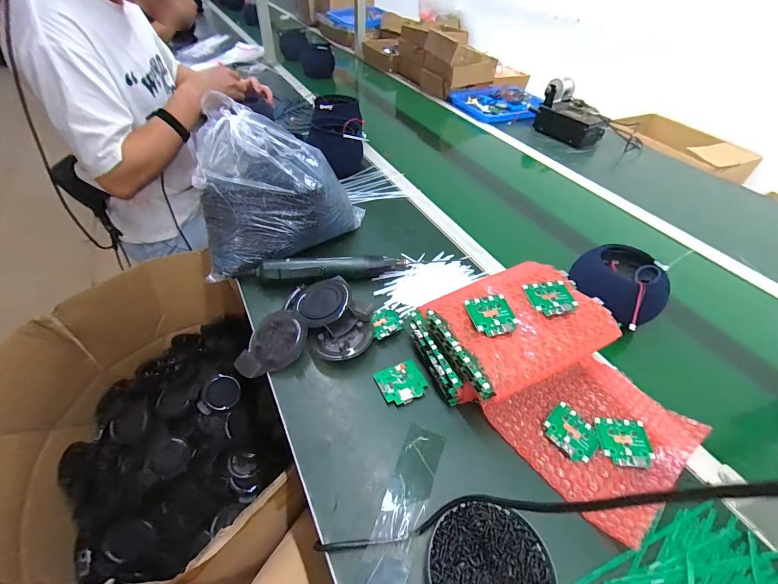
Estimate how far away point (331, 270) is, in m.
0.550
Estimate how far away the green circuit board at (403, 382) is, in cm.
45.4
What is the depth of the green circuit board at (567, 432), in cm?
41.2
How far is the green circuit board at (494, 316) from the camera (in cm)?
41.8
